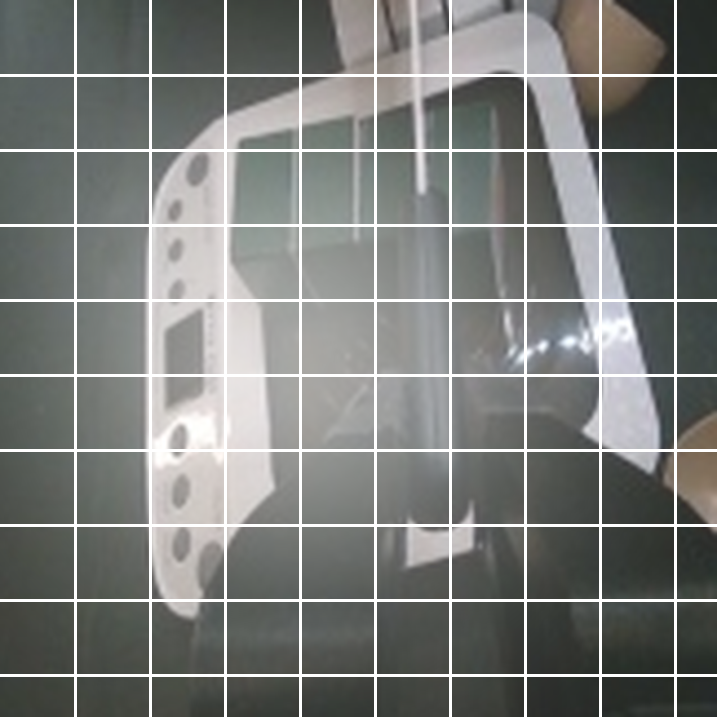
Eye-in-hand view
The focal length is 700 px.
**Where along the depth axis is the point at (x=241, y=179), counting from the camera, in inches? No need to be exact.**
11 inches

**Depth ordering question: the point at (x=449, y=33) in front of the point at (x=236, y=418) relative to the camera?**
No

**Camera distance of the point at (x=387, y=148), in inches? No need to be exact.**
10 inches

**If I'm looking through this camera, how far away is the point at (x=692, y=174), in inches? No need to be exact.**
11 inches

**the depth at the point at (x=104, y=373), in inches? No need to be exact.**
14 inches

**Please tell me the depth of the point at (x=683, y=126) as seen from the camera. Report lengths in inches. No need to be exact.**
11 inches

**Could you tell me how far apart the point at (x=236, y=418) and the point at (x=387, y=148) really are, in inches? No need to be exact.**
4 inches

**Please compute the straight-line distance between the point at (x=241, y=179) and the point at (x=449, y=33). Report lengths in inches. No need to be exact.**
5 inches

